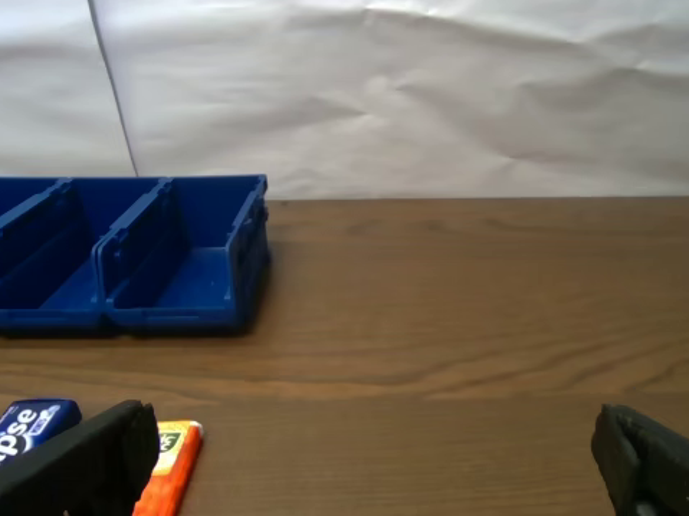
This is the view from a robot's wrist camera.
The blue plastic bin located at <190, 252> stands 0.08 m high.
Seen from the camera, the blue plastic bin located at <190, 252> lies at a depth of 0.49 m.
